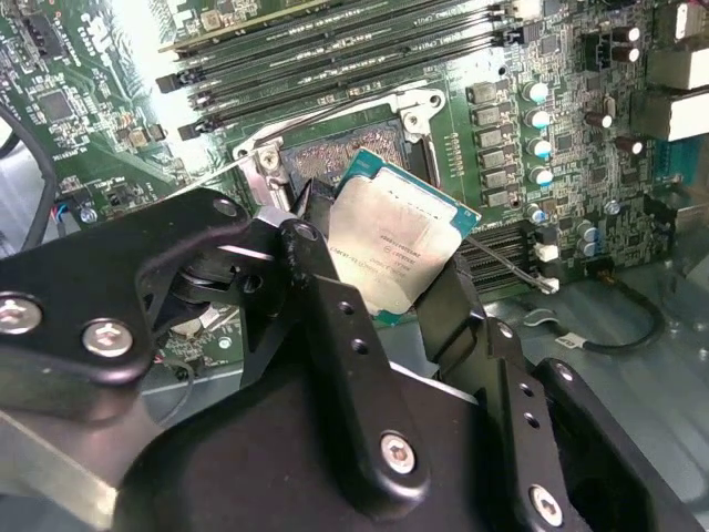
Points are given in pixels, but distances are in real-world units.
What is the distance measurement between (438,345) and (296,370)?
68 millimetres

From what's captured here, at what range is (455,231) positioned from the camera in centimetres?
14.3

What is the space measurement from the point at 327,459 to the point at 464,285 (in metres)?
0.087

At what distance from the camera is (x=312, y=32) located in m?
0.186

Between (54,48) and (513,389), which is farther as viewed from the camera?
(54,48)

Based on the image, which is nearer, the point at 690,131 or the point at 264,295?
the point at 264,295

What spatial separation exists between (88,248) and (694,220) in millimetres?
249

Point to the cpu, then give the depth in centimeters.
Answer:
(390, 246), 14.5 centimeters

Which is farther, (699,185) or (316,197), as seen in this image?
(699,185)

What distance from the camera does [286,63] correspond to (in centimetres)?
19.2

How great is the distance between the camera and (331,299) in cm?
9.0

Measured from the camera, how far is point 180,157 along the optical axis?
0.213 meters

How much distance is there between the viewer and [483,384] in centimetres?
10.4

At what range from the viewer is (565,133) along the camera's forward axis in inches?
8.37

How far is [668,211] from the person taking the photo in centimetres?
21.3

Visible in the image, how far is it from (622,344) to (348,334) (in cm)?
18.1

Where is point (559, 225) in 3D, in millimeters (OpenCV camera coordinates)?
(112, -20, 236)

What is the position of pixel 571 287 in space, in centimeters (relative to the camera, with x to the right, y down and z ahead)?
(12.6, 1.4, 25.2)
